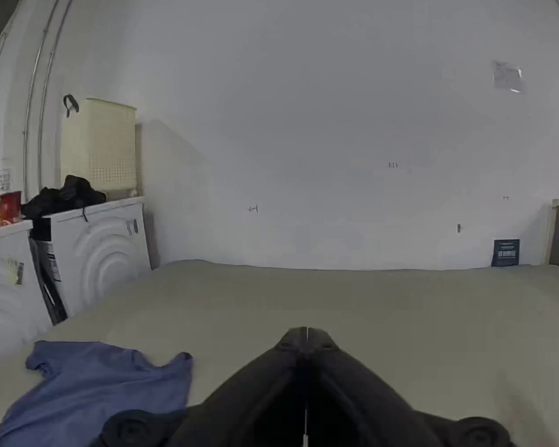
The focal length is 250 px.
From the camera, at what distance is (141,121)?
1291mm

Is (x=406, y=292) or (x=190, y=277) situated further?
(x=190, y=277)

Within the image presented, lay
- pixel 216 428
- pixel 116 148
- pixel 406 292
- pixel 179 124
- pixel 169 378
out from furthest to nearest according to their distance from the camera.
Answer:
1. pixel 179 124
2. pixel 116 148
3. pixel 406 292
4. pixel 169 378
5. pixel 216 428

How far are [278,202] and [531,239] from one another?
1.35 m

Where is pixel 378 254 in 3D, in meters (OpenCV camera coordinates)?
(0.449, 0.142, 1.081)

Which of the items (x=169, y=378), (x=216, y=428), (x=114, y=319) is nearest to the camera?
(x=216, y=428)

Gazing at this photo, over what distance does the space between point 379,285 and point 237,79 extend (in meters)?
1.14

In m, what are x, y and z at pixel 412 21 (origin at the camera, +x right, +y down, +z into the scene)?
(0.609, -0.998, 0.838)

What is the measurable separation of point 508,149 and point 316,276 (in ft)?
3.65

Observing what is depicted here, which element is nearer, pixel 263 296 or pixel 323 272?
pixel 263 296

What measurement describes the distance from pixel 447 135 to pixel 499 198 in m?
0.41

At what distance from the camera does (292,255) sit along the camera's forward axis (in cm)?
118.6

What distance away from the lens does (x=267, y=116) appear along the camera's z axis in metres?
1.10

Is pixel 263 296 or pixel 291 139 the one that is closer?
pixel 263 296

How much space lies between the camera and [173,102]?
1.22 metres

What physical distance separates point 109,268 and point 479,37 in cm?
210.8

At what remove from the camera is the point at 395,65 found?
91.5cm

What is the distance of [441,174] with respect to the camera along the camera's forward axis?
949 mm

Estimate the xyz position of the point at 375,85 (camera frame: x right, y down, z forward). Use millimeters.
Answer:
(411, -623, 959)

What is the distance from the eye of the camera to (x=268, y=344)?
1.884 feet

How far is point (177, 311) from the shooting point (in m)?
0.74

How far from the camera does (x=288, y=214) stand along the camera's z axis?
1158 mm

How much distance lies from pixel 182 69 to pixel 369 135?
1.06 m
